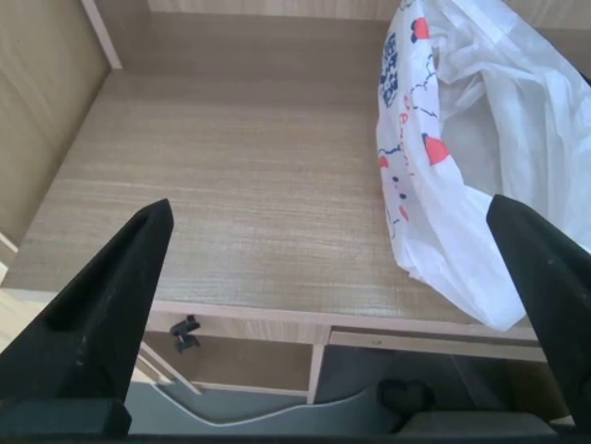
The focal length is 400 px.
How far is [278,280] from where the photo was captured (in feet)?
1.241

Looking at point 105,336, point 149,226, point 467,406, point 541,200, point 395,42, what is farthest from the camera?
point 467,406

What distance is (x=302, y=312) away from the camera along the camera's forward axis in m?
0.363

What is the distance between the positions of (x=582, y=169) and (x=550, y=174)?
0.132 ft

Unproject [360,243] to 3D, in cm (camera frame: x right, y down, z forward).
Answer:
(6.2, 2.2, 40.2)

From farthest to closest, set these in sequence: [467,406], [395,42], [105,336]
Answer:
[467,406] → [395,42] → [105,336]

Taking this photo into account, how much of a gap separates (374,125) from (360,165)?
6.9 cm

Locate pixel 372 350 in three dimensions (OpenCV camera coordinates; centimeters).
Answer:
(19.2, 32.5, 102.9)

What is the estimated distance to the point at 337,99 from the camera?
52.2 centimetres

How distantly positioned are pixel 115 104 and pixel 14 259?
0.728ft

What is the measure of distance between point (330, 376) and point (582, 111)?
2.611ft

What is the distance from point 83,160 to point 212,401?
0.704m

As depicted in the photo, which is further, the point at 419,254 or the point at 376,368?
the point at 376,368

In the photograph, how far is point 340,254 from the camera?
1.297 feet

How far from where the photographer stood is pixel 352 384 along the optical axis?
983 mm

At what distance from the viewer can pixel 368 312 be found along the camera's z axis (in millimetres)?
362

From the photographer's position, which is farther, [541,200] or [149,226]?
[541,200]

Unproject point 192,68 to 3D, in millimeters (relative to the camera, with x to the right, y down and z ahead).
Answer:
(-138, -204, 552)

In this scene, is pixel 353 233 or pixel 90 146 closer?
pixel 353 233

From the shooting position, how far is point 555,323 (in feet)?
0.307

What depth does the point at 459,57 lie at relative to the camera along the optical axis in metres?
0.495

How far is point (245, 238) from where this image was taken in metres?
0.404
